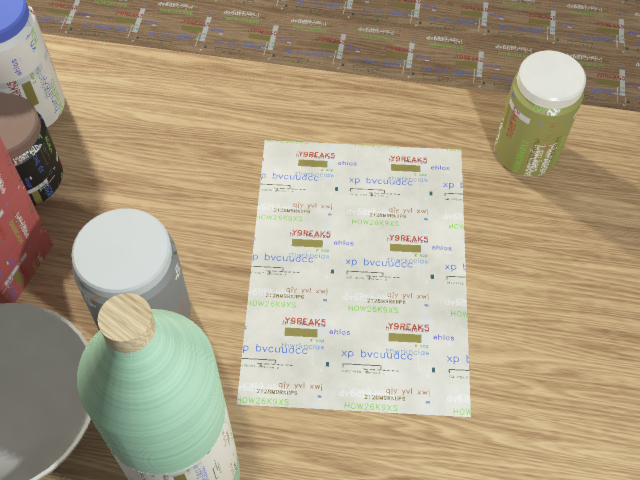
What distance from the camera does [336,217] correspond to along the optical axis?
902mm

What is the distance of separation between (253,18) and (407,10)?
0.354m

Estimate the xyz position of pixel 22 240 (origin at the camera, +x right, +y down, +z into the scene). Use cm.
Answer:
(-27.5, 0.0, 82.1)

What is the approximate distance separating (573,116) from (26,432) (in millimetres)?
583

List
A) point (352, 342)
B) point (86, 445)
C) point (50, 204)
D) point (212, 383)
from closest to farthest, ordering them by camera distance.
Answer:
point (212, 383) < point (86, 445) < point (352, 342) < point (50, 204)

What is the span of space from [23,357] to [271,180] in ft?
0.984

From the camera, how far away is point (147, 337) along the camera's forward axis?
1.647 feet

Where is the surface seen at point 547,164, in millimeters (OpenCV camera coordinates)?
(233, -77, 911)

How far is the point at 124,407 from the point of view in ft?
1.745

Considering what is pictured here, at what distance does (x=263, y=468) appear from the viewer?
2.525 ft

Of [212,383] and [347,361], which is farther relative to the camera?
[347,361]

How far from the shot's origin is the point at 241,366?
81.8cm

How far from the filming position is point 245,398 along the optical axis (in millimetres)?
802

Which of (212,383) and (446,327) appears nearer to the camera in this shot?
(212,383)

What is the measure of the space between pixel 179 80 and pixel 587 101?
1181 mm

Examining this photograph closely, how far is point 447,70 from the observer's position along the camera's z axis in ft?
6.406

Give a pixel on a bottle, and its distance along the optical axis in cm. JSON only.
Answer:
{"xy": [156, 394], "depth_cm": 52.9}

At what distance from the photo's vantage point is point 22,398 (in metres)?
0.796
